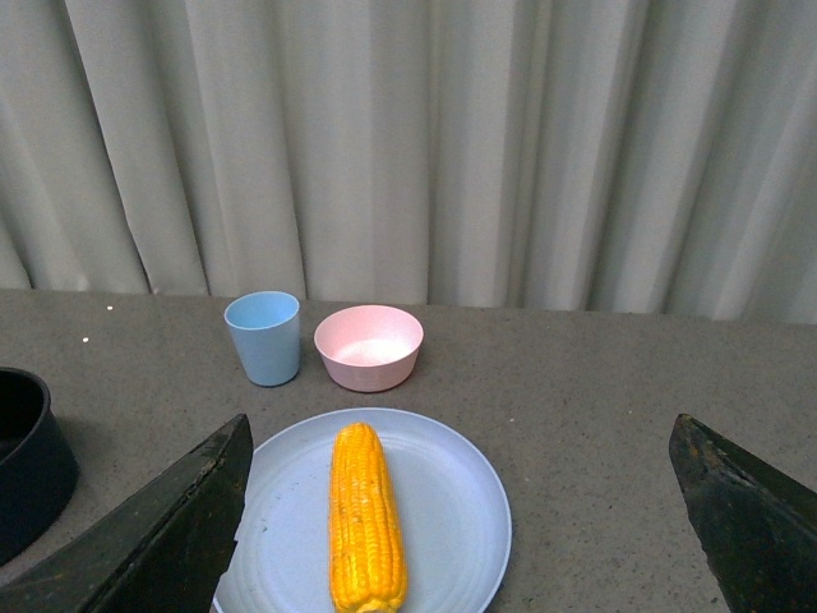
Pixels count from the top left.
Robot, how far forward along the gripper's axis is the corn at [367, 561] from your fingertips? 5.0 in.
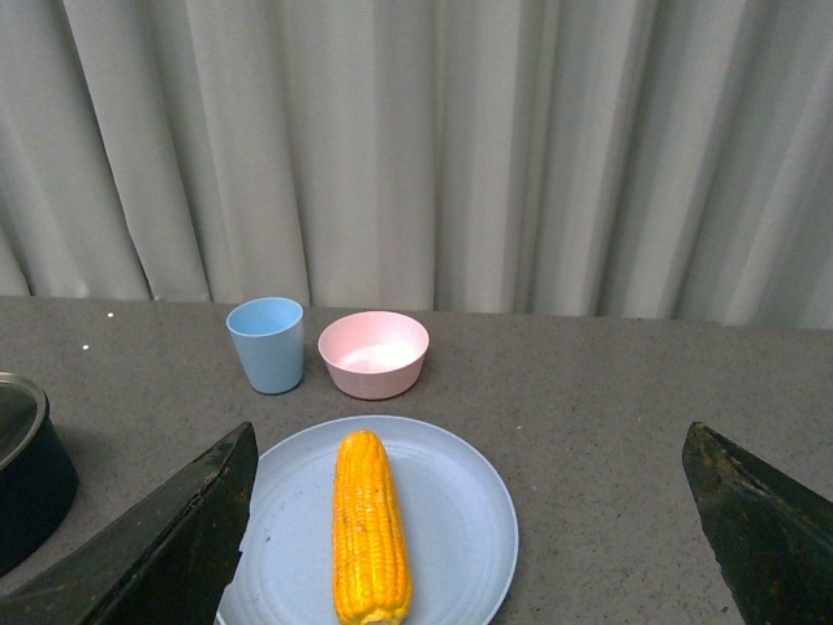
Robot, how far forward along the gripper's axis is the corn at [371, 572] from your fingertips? 5.0 in.
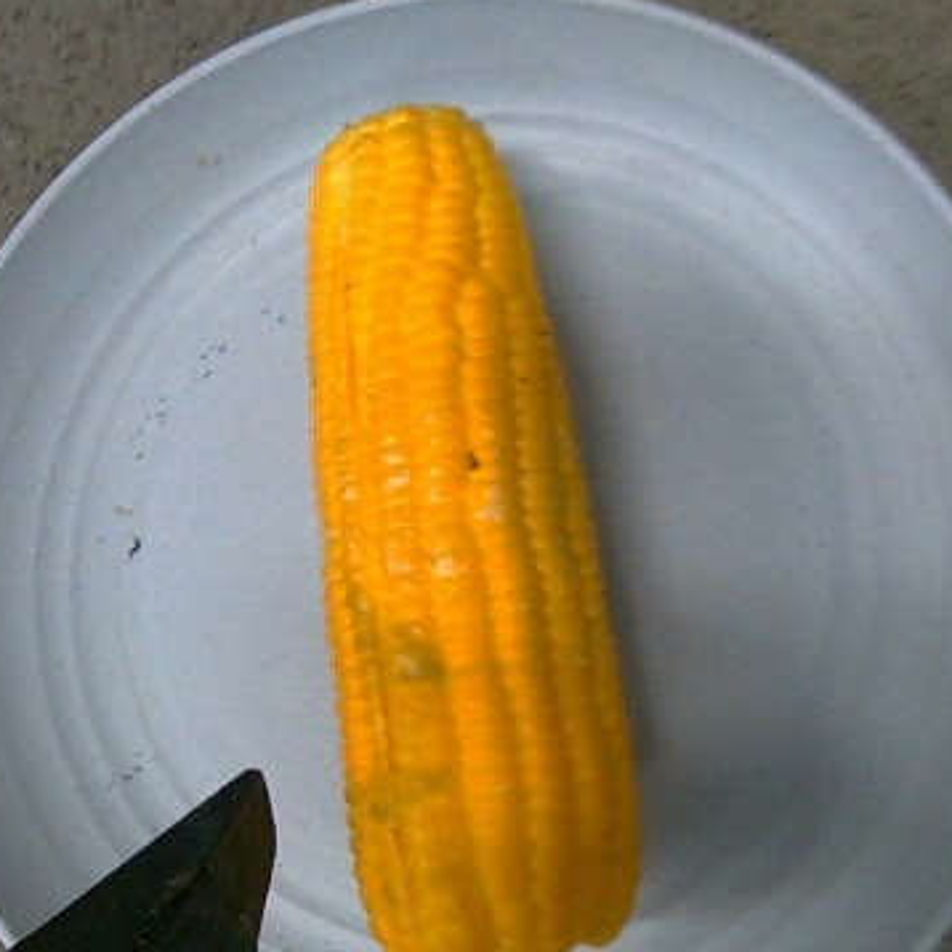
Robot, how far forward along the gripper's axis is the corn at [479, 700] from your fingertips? 2.3 in.
